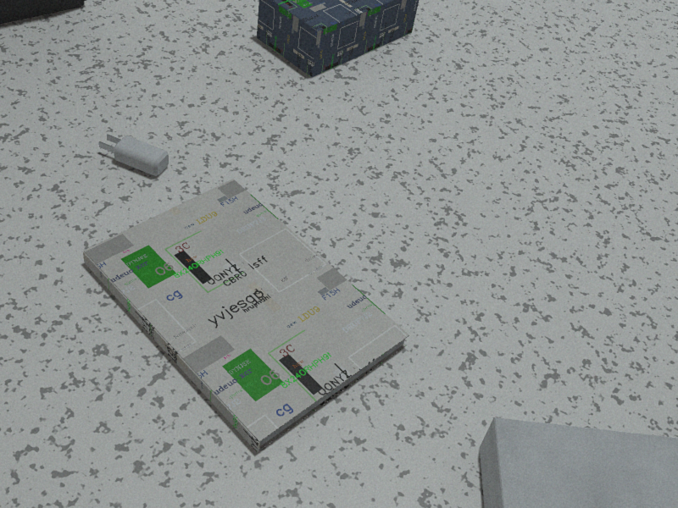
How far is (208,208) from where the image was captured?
0.737 metres

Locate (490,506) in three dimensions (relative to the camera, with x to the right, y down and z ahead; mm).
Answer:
(104, 174, 573)

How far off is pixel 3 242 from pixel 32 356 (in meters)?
0.124

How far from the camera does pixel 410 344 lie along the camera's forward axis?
68.0 centimetres

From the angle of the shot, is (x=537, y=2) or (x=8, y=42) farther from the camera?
(x=537, y=2)

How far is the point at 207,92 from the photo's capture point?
2.875ft

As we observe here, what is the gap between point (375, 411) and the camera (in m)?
0.632

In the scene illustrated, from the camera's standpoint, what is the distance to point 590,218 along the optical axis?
0.817 meters

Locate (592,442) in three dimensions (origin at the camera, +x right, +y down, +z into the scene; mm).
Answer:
(179, 133, 586)

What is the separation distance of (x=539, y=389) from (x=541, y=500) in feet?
0.429

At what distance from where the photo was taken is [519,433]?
1.914ft

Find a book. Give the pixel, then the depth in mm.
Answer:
(246, 309), 665 mm

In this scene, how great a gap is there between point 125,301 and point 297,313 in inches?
5.42

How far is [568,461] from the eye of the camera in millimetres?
573

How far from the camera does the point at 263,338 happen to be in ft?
2.124

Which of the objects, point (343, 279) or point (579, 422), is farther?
point (343, 279)

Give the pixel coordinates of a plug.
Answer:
(137, 154)

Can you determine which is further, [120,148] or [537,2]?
[537,2]

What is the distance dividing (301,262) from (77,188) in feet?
0.723
